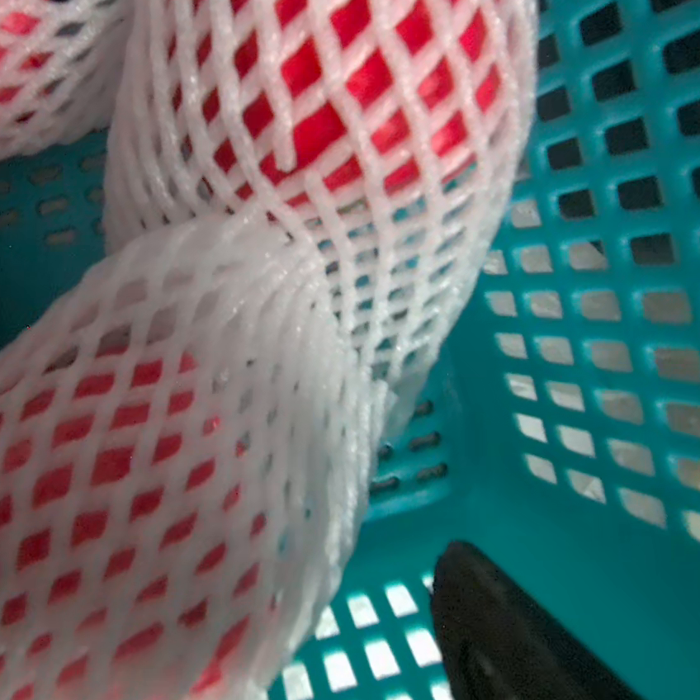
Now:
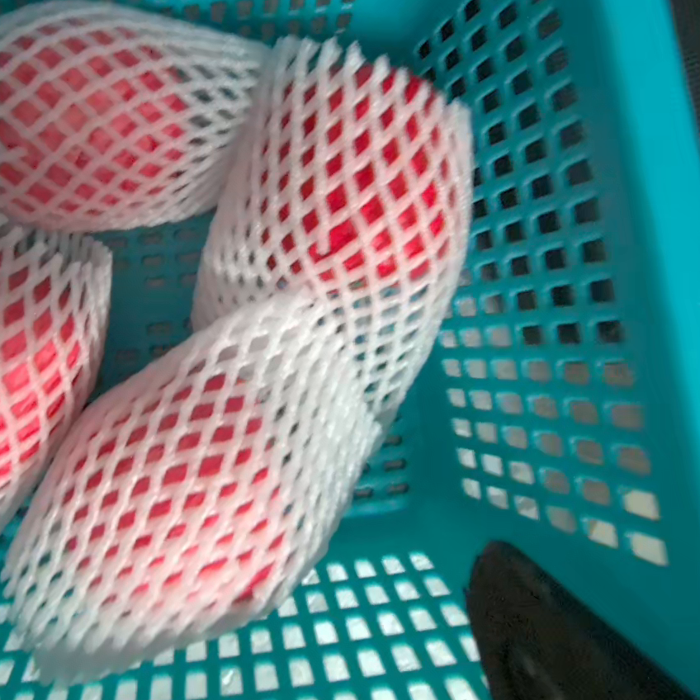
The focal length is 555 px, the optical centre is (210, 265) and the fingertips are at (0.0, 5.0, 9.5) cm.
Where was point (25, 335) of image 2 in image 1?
out of view
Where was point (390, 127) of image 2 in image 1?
out of view
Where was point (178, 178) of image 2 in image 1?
[43, 67]
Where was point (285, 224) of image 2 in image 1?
[215, 127]
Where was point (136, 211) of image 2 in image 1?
out of view
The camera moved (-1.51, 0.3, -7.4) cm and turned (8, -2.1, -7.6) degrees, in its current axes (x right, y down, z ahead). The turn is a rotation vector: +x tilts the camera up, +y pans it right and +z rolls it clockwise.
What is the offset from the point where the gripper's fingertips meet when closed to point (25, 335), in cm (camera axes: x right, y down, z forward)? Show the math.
In image 1: out of view, so can't triangulate
Estimated depth: about 17.2 cm
Right of the camera: about -5.8 cm
Down from the camera: about 2.0 cm
Offset = (right, down, depth) - fingertips = (-5.8, 2.0, 17.2) - (0.0, 5.0, 9.5) = (-5.8, -3.0, 7.7) cm
Between the fingers? no
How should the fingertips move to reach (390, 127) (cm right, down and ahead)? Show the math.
In image 1: out of view, so can't triangulate
Estimated depth: about 16.6 cm
Right of the camera: about 5.4 cm
Down from the camera: about -3.9 cm
Offset = (right, down, depth) - fingertips = (5.4, -3.9, 16.6) - (0.0, 5.0, 9.5) = (5.4, -8.9, 7.1) cm
Between the fingers? no
